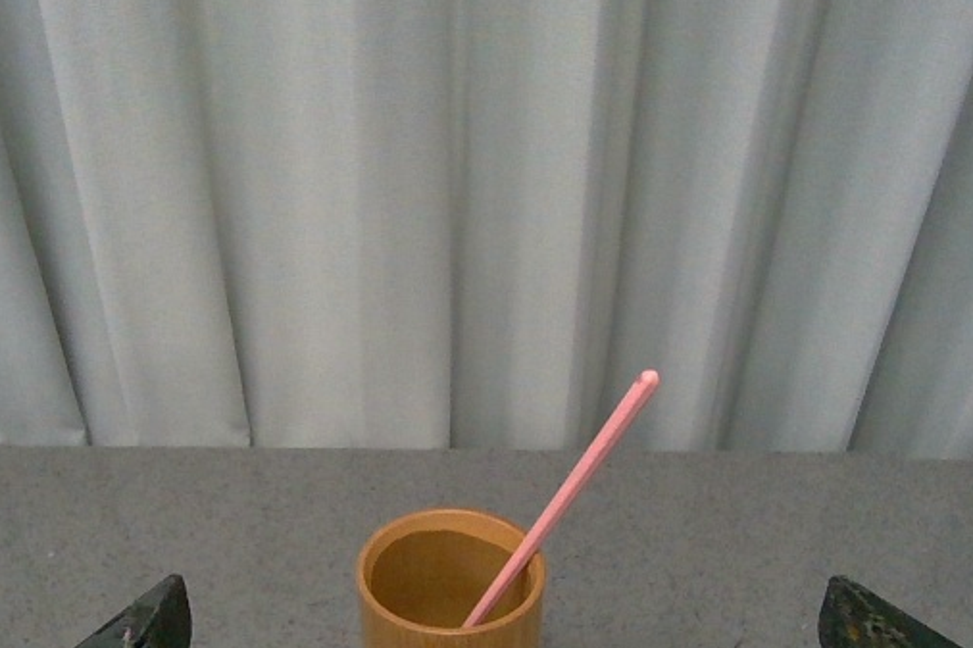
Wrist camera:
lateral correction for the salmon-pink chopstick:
right by 0.078 m
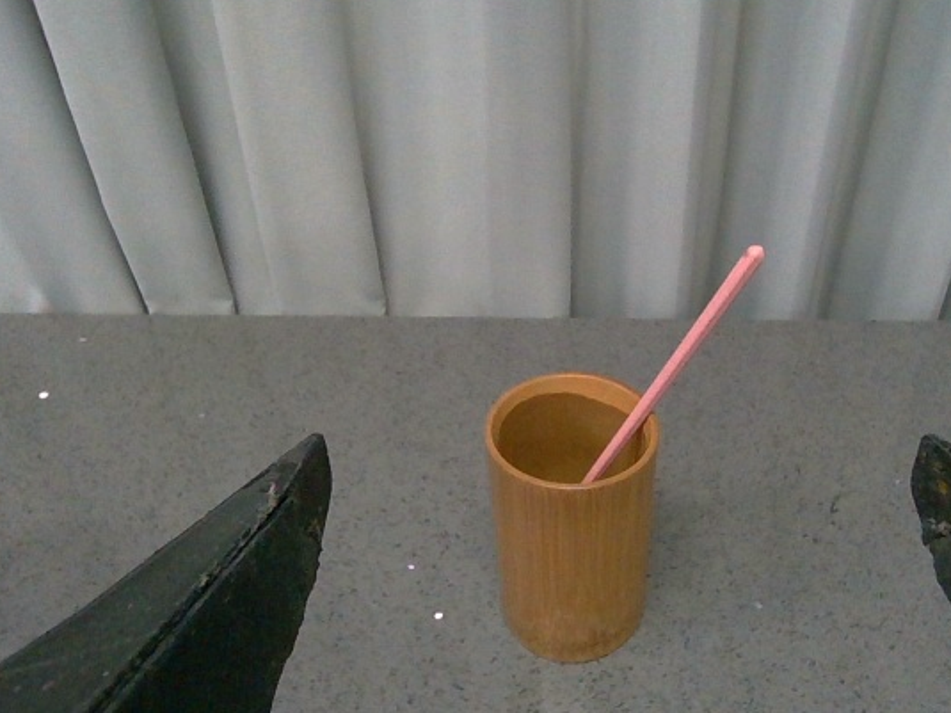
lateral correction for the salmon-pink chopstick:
right by 0.078 m
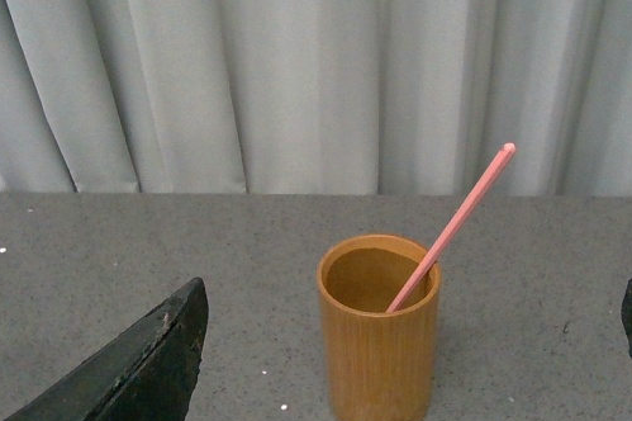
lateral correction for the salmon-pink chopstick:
right by 0.078 m
